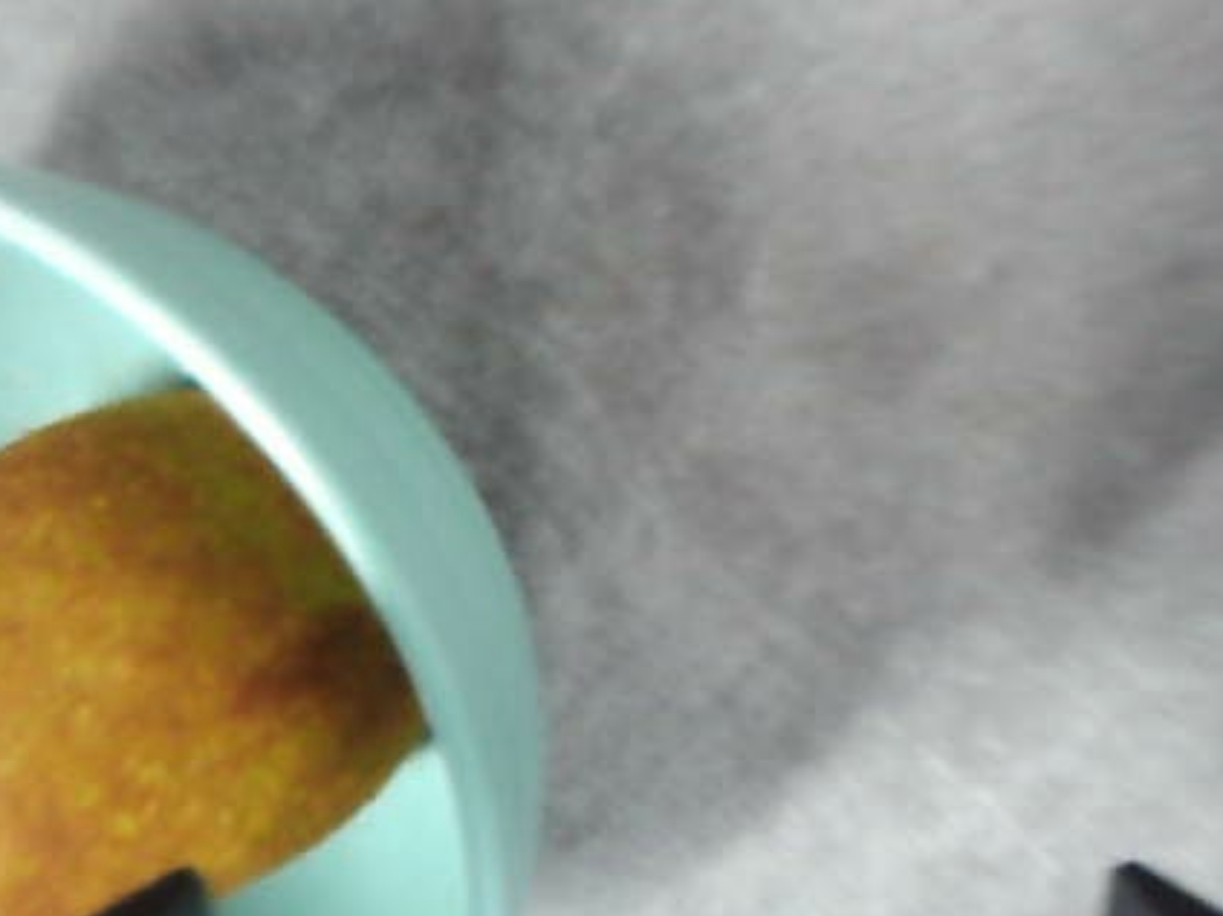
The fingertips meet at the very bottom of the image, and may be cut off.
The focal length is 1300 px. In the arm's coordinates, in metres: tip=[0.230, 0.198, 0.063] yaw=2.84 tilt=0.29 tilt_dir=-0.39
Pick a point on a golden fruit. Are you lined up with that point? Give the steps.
Golden fruit: pixel (96, 668)
Going straight down, the gripper lands at: (754, 731)
Gap right in the image ≈ -0.055 m
Gap up in the image ≈ 0.019 m
Image right, in the arm's axes = (cos(yaw), sin(yaw)) = (cos(2.84), sin(2.84)) = (-0.955, 0.297)
Image up, in the arm's axes = (-sin(yaw), cos(yaw)) = (-0.297, -0.955)
Move = gap right × image right + gap up × image up = -0.055 × (-0.955, 0.297) + 0.019 × (-0.297, -0.955) = (0.047, -0.034) m
New position = tip + move = (0.230, 0.198) + (0.047, -0.034) = (0.277, 0.164) m
Length of the move = √(0.047² + (-0.034)²) = 0.058 m
Lined up (within 0.02 m)? 0.058 ≥ 0.02, so no
